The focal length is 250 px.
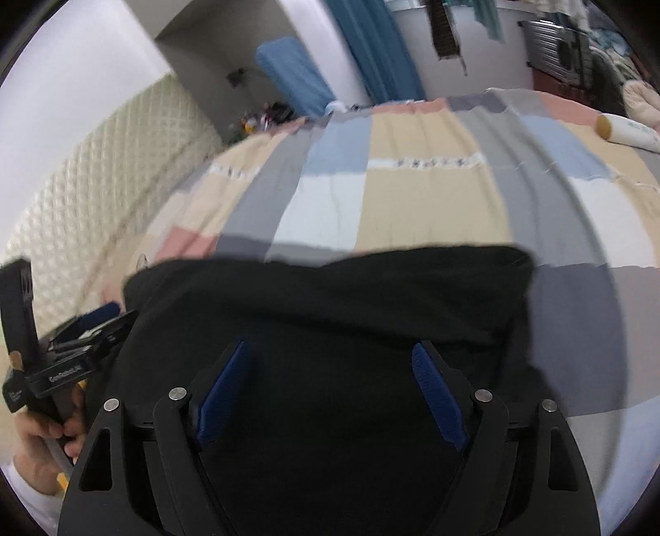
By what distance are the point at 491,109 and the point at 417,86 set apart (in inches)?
57.42

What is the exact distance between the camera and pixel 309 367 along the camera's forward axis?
0.129 meters

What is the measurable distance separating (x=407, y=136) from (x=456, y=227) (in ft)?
0.911

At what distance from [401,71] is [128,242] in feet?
6.346

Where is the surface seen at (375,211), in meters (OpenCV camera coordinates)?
(0.078, -0.104, 0.399)

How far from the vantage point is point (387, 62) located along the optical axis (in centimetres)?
128.3

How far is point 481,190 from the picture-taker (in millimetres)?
320

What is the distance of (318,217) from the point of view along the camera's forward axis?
0.445m

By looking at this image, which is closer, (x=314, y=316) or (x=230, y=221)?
(x=314, y=316)

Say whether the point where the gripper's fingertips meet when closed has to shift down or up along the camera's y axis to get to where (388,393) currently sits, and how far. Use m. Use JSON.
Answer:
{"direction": "down", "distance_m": 0.026}

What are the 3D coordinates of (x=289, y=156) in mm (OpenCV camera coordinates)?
(-97, -308, 606)

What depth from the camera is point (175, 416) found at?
0.055 meters

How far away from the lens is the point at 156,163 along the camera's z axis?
0.711 m

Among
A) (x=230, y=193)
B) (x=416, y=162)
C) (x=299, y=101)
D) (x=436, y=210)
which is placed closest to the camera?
(x=436, y=210)

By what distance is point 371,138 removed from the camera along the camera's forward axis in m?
0.512

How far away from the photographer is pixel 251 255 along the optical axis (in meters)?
0.456

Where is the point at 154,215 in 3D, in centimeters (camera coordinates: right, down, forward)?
(-53.1, -18.3, 63.6)

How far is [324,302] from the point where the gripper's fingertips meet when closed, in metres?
0.027

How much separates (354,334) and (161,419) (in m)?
0.110

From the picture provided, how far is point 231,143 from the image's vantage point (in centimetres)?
104.6

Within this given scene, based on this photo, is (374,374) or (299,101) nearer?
(374,374)

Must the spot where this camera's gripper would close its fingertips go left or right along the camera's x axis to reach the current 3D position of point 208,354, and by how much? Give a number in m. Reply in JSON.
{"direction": "left", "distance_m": 0.070}

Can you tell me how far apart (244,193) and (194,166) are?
1.630 ft

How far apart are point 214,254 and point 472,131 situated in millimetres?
602

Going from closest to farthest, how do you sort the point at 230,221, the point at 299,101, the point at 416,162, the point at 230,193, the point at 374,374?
the point at 374,374
the point at 416,162
the point at 230,221
the point at 230,193
the point at 299,101

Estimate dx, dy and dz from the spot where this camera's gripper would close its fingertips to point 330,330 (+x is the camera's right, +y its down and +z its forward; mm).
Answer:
(1, -5, 14)

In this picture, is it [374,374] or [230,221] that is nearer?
[374,374]
